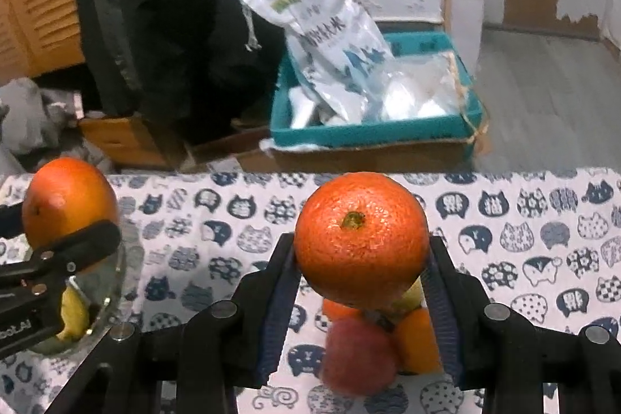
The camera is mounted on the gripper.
If the camera rolled a half turn around its lens axis, which side of the image would the small orange located at (414,334) be on, right or left?
[A] right
[B] left
Answer:
B
Going by the picture, should the small orange located at (414,334) be shifted right or left to make it less off-centre?
[A] right
[B] left
Answer:
B
Someone ordered these by distance from the lens, farthest first: the large orange located at (360,242), then the small orange located at (414,334). Is that correct or wrong?
[A] correct
[B] wrong
Answer:
B
If the photo is revealed on screen with an upward wipe, which of the small orange located at (414,334) or the large orange located at (360,242) shows up first?
[A] the large orange
[B] the small orange
Answer:
B
A rope from the camera is just long enough to reach the large orange located at (360,242). Would it reach the small orange located at (414,334) too?
[A] yes
[B] no
Answer:
B
